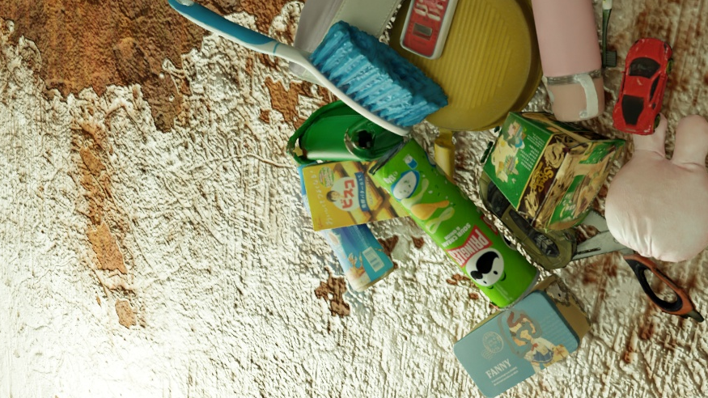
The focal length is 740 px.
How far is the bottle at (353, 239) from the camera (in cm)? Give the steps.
Opposite edges: (300, 166), (376, 281)
True size ≈ 19.2 cm
Size in the image = √((376 - 300)² + (281 - 166)²) = 138 px
Depth = focal length × true size / size in the image = 740 × 19.2 / 138 = 103.0 cm
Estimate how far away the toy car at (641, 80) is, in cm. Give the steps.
Opposite edges: (652, 37), (632, 134)
True size ≈ 10.6 cm
Size in the image = √((652 - 632)² + (134 - 37)²) = 99 px
Depth = focal length × true size / size in the image = 740 × 10.6 / 99 = 79.2 cm
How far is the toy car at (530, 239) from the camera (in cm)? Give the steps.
Opposite edges: (479, 194), (573, 255)
True size ≈ 13.6 cm
Size in the image = √((573 - 479)² + (255 - 194)²) = 112 px
Depth = focal length × true size / size in the image = 740 × 13.6 / 112 = 89.9 cm
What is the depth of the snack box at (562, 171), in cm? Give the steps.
Opposite edges: (493, 141), (597, 193)
True size ≈ 13.2 cm
Size in the image = √((597 - 493)² + (193 - 141)²) = 116 px
Depth = focal length × true size / size in the image = 740 × 13.2 / 116 = 84.2 cm
